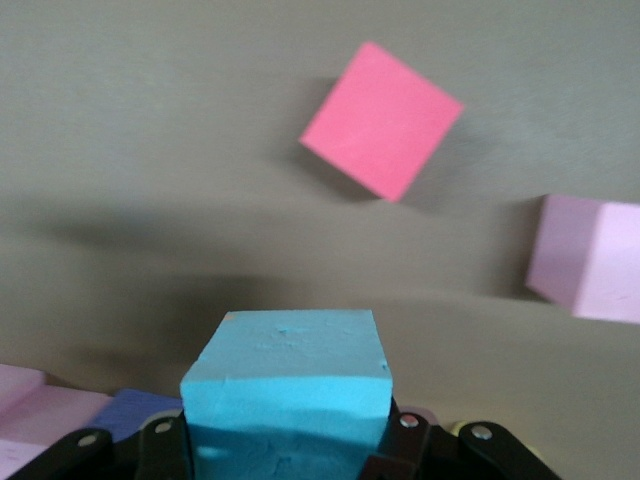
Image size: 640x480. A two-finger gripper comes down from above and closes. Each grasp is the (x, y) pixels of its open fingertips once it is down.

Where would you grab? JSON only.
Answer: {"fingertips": [[318, 90], [433, 169]]}

